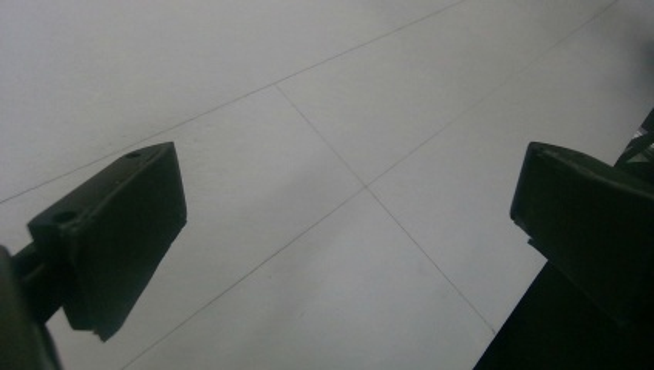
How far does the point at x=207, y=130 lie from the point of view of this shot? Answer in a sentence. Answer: The camera sees the point at x=207, y=130 at a depth of 19.4 centimeters.
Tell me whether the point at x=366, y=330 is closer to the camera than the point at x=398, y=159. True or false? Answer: True.
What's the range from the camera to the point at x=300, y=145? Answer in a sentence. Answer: The camera is separated from the point at x=300, y=145 by 20.5 centimeters.
